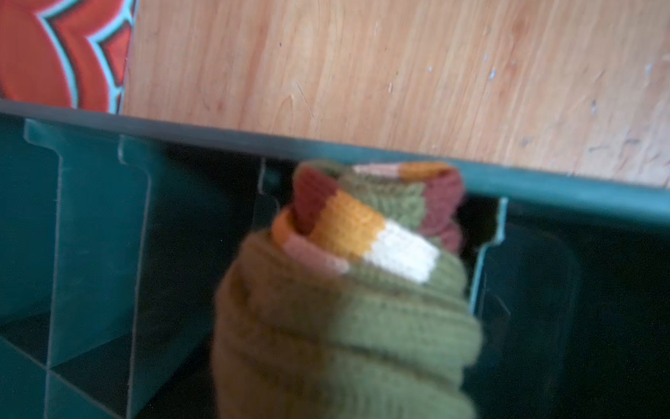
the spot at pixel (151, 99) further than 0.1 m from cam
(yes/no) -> Yes.
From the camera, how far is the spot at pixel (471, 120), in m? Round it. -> 0.12
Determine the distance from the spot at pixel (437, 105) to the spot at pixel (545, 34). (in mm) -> 53
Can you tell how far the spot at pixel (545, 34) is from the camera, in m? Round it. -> 0.11
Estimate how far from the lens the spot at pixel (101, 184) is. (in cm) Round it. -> 13
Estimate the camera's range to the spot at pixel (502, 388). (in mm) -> 119
